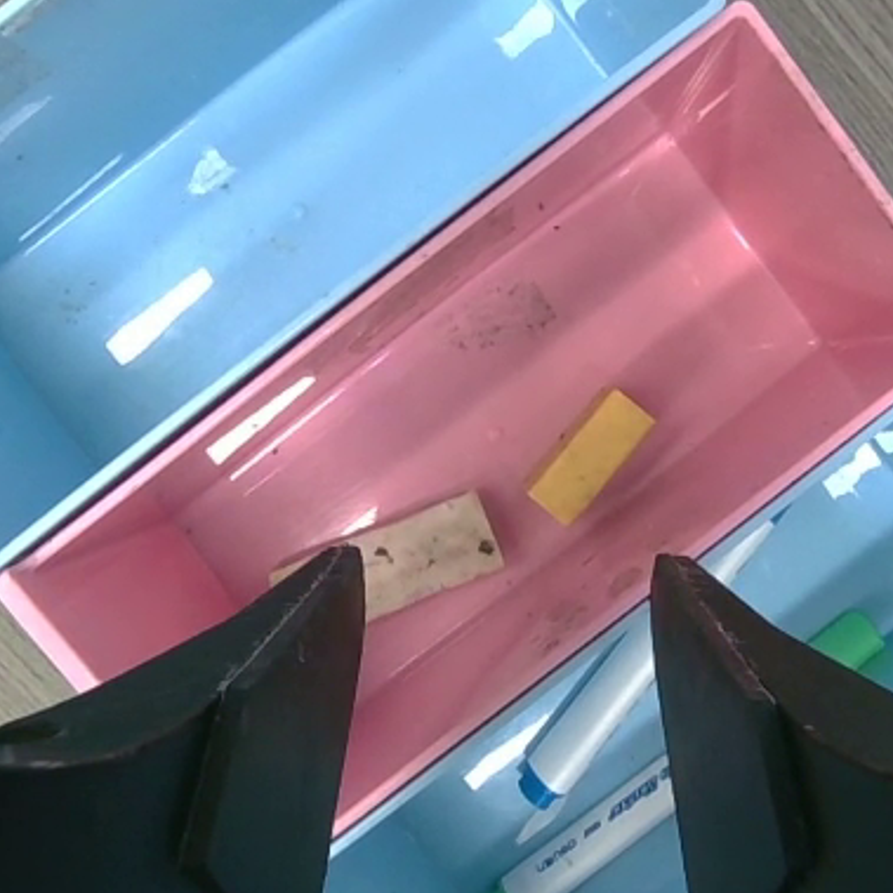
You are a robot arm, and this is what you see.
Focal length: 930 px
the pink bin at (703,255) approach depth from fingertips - 10.5 cm.
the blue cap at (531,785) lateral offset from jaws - 0.5 cm to the right.
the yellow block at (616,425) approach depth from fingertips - 5.9 cm.
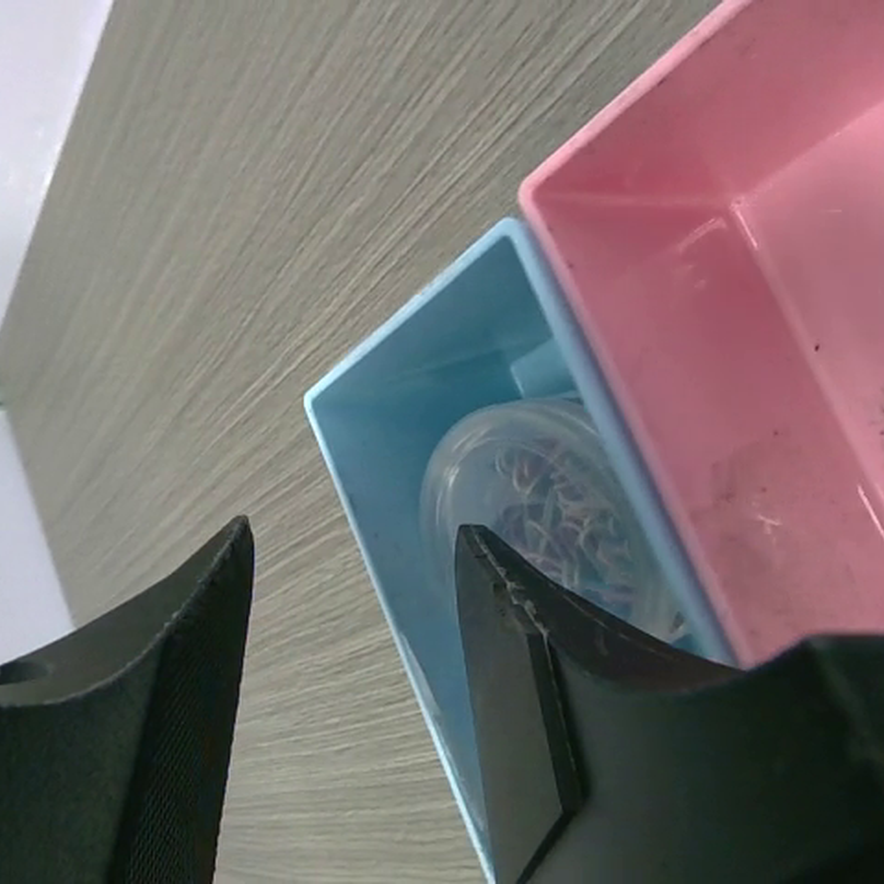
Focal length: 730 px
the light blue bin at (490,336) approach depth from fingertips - 4.9 cm.
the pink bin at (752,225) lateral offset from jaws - 8.3 cm to the right.
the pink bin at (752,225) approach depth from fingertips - 5.1 cm.
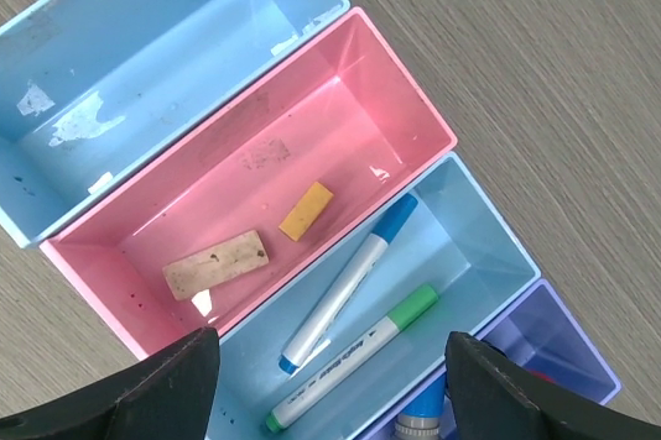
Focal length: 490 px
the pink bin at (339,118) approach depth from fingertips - 16.6 cm.
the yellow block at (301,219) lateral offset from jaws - 1.8 cm to the left.
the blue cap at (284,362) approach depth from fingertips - 5.6 cm.
